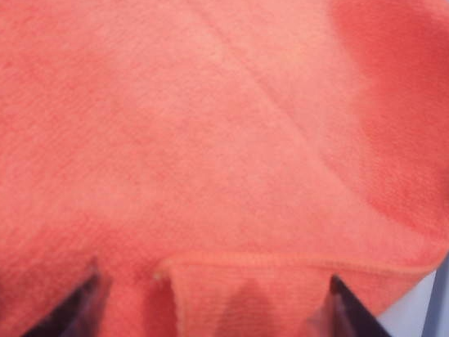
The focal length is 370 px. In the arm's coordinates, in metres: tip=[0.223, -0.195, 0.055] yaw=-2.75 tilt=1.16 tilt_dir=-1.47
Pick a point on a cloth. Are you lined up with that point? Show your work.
Cloth: at (236, 124)
Spot straight below the gripper: (161, 307)
Offset right in the image: about 0.021 m
Offset up in the image: about 0.077 m
Image right, in the arm's axes = (cos(yaw), sin(yaw)) = (cos(-2.75), sin(-2.75)) = (-0.924, -0.382)
Image up, in the arm's axes = (-sin(yaw), cos(yaw)) = (0.382, -0.924)
Move = offset right * image right + offset up * image up = 0.021 * (-0.924, -0.382) + 0.077 * (0.382, -0.924) = (0.010, -0.079) m
Goal = tip + move = (0.223, -0.195) + (0.010, -0.079) = (0.233, -0.274) m
Length of the move = sqrt(0.010^2 + (-0.079)^2) = 0.080 m
Lined up (within 0.02 m)? 0.080 >= 0.02, so no
